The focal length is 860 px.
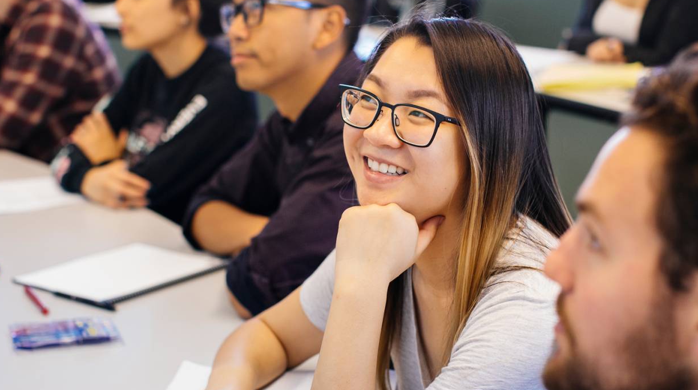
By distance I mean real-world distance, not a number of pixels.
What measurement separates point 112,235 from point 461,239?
41.7 inches

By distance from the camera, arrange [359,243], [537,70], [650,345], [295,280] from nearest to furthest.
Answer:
1. [650,345]
2. [359,243]
3. [295,280]
4. [537,70]

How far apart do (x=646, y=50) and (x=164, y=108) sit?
1.97m

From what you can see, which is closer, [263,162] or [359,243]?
[359,243]

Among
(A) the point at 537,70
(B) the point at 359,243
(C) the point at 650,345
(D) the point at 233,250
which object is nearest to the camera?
(C) the point at 650,345

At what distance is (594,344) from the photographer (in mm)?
669

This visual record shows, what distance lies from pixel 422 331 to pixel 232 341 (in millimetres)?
293

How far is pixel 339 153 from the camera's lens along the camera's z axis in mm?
1532

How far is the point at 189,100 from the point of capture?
2.18 meters

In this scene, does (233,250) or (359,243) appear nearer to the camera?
(359,243)

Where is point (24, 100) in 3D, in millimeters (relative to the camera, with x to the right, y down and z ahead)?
(-956, -279, 2532)

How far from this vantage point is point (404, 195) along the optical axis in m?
1.06

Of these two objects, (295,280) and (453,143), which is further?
(295,280)

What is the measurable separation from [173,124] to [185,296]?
27.2 inches

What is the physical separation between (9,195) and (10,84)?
57cm

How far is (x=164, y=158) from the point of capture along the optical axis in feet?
6.88

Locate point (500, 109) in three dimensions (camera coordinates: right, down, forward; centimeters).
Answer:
(18, -10, 103)

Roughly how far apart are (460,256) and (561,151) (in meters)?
1.78

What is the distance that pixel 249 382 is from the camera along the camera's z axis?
3.75 feet

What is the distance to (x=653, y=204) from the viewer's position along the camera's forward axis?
627 mm

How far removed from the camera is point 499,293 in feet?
3.30

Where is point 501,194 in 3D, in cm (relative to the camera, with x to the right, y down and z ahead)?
(19, 0, 104)

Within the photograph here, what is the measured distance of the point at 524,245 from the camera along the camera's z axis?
1.05 meters
